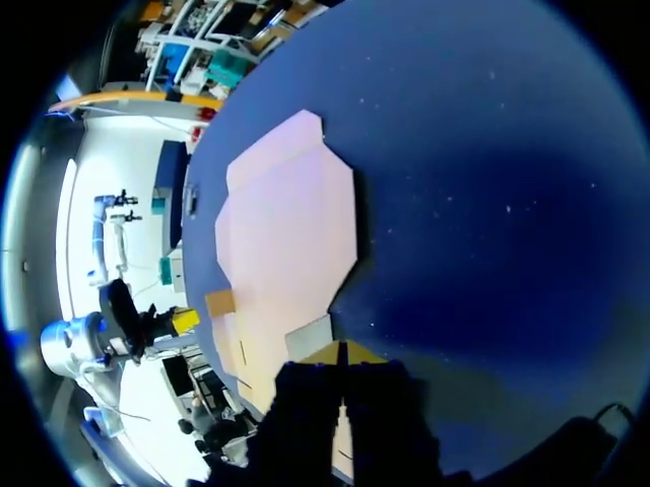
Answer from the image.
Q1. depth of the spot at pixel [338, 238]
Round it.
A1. ~15 centimetres

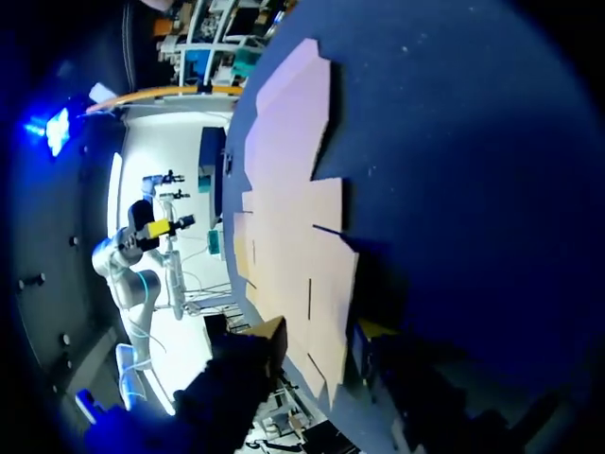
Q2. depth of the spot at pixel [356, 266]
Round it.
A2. ~12 centimetres

